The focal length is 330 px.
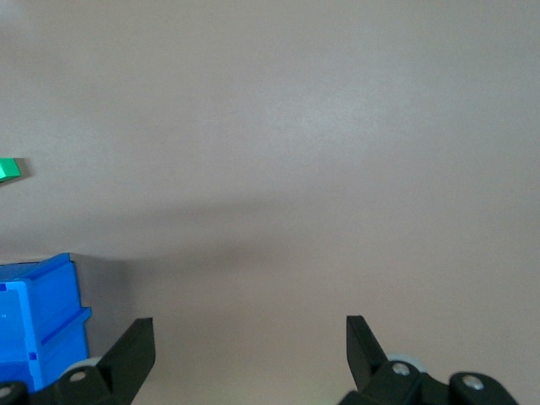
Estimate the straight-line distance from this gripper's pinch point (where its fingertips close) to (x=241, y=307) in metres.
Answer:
0.506

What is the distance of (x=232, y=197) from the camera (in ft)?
2.013

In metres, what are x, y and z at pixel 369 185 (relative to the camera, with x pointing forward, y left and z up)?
(0.601, -0.180, 0.034)

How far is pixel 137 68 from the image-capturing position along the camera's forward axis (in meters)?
0.583

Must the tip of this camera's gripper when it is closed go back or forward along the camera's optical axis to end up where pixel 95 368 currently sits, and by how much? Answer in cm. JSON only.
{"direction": "back", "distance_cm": 5.2}

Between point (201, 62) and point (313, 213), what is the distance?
1.118 ft

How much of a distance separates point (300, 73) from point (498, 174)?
1.321 ft

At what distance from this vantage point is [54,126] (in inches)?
23.79

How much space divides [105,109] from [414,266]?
0.650 m

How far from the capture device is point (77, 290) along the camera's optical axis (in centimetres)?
64.5

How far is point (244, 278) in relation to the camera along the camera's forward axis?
2.090ft

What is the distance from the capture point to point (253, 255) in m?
0.629

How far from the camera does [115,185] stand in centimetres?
61.7

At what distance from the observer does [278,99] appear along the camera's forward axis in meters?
0.584

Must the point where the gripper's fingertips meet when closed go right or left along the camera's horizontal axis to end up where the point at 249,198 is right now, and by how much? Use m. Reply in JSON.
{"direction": "left", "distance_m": 0.032}

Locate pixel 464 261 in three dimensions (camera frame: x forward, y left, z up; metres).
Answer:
(0.617, -0.366, -0.109)

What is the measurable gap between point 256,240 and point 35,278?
0.374 metres

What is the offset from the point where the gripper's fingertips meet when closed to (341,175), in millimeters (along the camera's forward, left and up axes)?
(437, -138, 111)

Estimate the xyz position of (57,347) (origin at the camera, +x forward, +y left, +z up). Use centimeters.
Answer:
(56.3, 37.3, -25.0)

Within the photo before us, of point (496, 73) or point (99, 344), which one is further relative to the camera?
point (99, 344)

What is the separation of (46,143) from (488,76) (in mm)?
812

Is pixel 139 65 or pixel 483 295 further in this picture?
pixel 483 295

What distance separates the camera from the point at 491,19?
1.807ft

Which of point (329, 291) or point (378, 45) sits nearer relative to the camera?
point (378, 45)

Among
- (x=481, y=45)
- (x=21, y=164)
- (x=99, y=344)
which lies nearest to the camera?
(x=481, y=45)

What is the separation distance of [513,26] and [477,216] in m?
0.330

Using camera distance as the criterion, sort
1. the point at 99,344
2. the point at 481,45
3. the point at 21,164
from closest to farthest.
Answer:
the point at 481,45 < the point at 21,164 < the point at 99,344
